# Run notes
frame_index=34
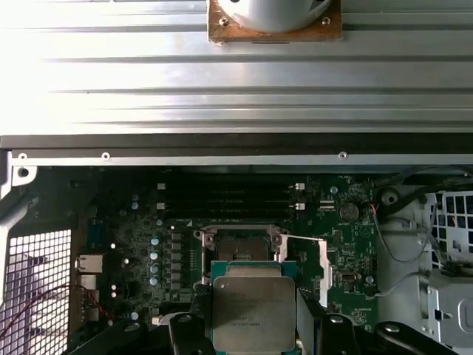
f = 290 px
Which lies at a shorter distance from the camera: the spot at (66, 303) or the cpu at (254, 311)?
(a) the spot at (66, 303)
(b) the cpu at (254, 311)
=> b
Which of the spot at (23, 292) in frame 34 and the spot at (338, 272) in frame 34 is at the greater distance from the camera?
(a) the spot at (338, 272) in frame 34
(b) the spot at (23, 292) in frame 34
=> a
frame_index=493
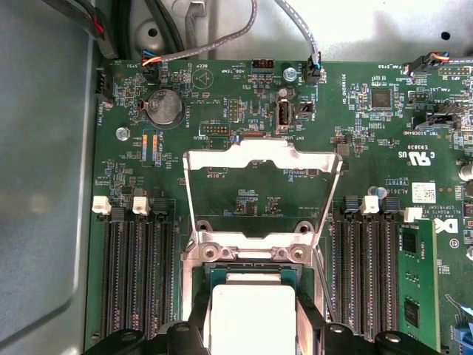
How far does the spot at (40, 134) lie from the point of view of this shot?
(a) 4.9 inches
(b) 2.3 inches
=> a
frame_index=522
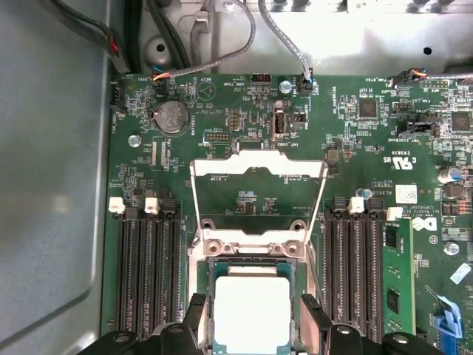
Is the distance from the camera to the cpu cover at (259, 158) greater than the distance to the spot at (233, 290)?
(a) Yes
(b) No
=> b
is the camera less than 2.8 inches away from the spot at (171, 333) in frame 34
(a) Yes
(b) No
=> b
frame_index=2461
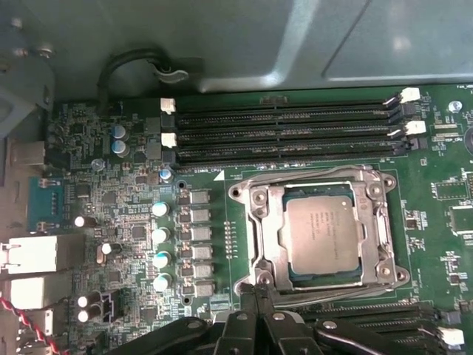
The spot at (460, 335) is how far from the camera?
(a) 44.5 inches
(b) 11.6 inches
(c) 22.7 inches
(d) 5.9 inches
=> d
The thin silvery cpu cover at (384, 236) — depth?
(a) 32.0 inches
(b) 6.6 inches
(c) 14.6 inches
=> b
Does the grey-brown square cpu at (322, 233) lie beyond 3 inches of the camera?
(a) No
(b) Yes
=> b
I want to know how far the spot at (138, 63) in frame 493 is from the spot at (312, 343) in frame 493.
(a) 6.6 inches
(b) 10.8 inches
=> a
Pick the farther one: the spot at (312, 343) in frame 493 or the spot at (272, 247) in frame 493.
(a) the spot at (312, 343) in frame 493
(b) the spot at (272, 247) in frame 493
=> b
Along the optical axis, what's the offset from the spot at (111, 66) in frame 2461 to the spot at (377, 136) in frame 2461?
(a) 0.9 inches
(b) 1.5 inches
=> b
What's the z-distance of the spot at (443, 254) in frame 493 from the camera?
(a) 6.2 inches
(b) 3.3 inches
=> a
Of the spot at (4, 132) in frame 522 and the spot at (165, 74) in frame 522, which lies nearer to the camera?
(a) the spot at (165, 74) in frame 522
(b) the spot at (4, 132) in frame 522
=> b
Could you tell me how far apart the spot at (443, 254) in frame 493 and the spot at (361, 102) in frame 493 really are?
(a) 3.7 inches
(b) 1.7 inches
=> a
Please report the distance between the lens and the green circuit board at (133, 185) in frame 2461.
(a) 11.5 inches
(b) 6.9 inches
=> b
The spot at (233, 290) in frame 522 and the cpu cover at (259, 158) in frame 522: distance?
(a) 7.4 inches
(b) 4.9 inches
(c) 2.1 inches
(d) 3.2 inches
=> d
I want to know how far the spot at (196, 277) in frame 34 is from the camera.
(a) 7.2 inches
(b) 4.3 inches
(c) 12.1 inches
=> c
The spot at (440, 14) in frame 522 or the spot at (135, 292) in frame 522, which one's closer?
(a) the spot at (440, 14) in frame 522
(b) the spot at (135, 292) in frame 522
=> b
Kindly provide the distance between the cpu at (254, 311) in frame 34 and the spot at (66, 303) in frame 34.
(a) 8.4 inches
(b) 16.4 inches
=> a
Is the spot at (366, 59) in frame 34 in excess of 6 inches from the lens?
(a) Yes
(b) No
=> a
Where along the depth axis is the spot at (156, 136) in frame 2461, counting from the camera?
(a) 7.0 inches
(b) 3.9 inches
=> a
